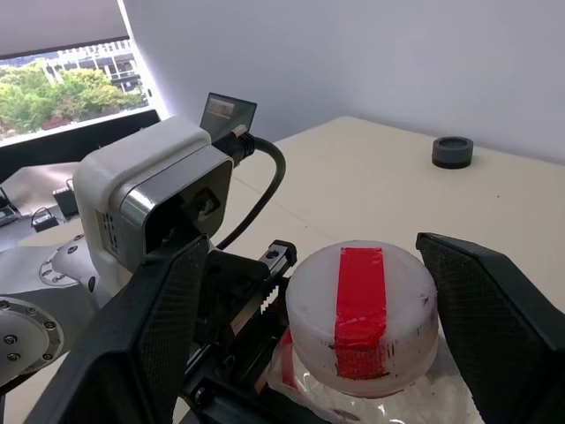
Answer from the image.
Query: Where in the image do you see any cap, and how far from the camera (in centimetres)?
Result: [363, 316], 7.5 centimetres
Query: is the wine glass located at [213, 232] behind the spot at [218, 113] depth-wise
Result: I'd need a view that shows the wine glass, and this one doesn't.
